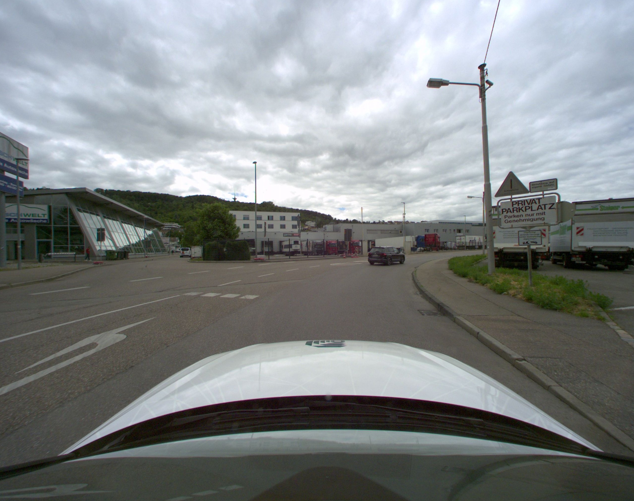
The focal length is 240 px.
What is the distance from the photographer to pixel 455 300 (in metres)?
6.59

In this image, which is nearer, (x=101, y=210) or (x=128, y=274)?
(x=128, y=274)

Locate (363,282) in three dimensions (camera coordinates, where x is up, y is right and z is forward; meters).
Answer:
(-1.43, 2.11, 10.72)

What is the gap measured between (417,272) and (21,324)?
47.9ft

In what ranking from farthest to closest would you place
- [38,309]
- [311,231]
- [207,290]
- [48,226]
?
[311,231] > [48,226] > [207,290] > [38,309]

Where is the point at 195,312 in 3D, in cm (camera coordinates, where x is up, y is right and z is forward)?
(-144, -285, 576)

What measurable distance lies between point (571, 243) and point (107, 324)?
1909 centimetres

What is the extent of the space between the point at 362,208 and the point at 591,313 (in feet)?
102

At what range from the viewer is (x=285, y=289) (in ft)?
28.8

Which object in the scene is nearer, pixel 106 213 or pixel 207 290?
pixel 207 290

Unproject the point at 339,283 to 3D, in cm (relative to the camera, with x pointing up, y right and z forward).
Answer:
(-142, 102, 1066)

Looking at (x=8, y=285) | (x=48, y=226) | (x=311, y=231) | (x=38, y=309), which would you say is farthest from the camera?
(x=311, y=231)

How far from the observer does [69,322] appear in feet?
16.7

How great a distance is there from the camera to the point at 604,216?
11681mm

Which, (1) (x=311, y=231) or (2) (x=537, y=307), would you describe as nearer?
(2) (x=537, y=307)

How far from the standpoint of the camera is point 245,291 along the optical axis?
27.5 ft

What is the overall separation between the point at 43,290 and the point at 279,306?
882 cm

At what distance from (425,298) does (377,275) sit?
5.97 metres

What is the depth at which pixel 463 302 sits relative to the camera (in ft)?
20.7

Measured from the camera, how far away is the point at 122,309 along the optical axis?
6.01 metres

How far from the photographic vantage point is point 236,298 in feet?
24.1

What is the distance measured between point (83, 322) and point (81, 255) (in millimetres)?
37491

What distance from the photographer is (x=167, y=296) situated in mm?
7637
